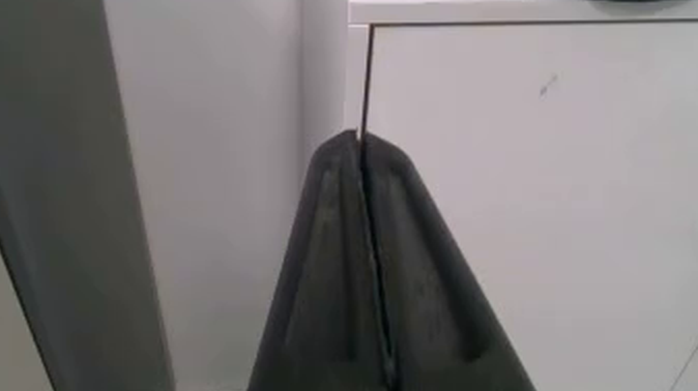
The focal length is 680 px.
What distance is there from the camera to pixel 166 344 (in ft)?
2.403

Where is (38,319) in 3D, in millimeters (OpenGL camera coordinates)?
(-167, -67, -353)

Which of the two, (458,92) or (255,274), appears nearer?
(458,92)

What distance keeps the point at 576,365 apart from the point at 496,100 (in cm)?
22.2

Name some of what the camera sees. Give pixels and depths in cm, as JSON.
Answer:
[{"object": "cabinet", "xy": [578, 197], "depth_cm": 33.6}]

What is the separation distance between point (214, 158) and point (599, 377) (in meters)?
0.337

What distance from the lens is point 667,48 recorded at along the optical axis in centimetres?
28.2

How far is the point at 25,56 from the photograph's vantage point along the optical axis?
32.4 cm

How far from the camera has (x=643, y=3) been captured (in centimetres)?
26.4

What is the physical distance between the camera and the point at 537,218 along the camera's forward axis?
34.2 centimetres

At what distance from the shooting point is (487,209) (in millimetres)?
335

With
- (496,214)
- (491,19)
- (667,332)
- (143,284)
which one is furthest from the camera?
(143,284)

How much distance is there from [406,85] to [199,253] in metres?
0.415

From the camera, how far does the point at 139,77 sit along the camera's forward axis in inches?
20.05

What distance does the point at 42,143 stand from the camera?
34.7 cm

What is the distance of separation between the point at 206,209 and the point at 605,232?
14.37 inches

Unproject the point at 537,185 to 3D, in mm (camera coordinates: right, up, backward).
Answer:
(88, 5, -326)

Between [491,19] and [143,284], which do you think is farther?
[143,284]
